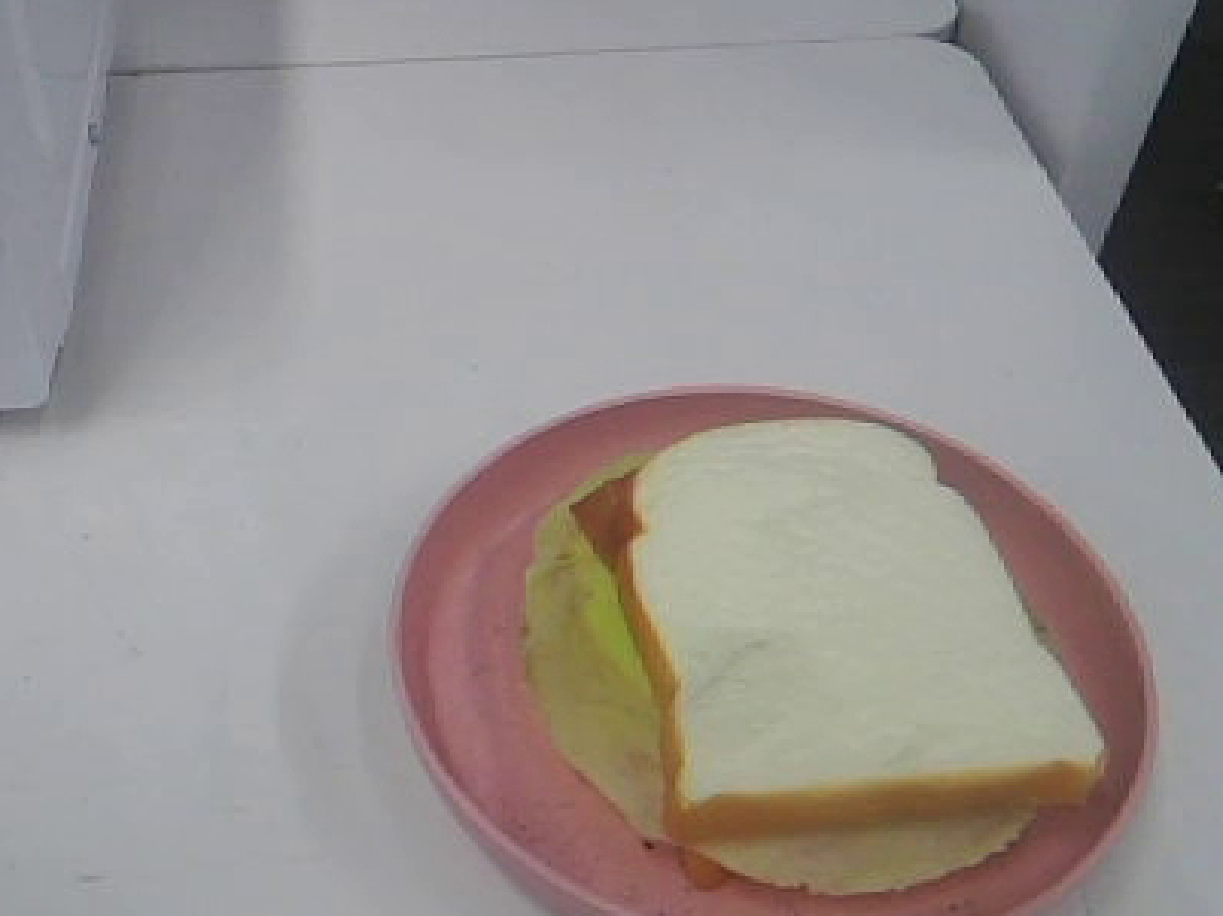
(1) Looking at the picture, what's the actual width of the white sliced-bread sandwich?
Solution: approx. 10.5 cm
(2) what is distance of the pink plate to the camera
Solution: approx. 43.3 cm
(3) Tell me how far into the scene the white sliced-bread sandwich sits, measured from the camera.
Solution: approx. 39.8 cm
